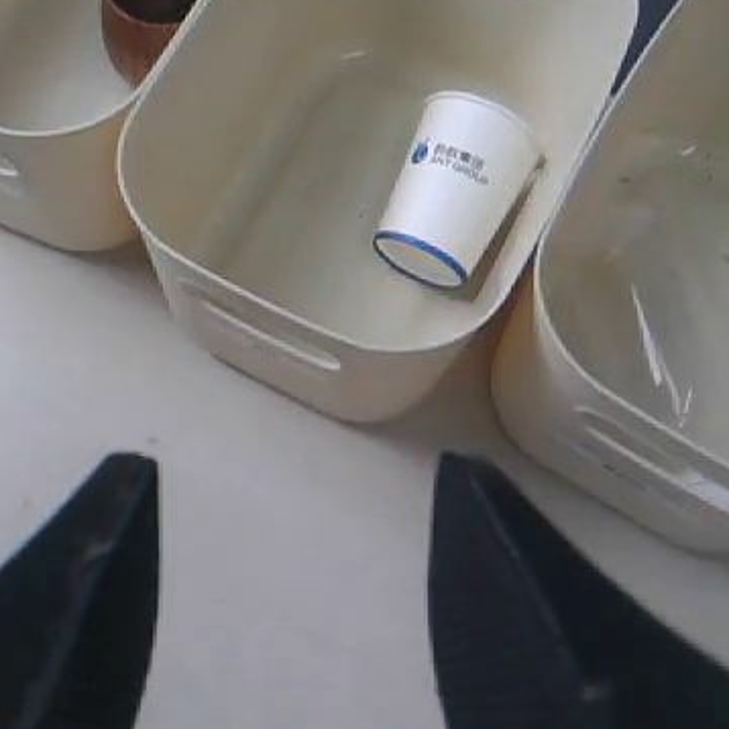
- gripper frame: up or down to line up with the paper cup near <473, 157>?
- Down
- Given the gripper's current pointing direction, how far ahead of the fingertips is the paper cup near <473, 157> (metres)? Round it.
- Approx. 0.39 metres
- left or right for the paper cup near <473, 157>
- Right
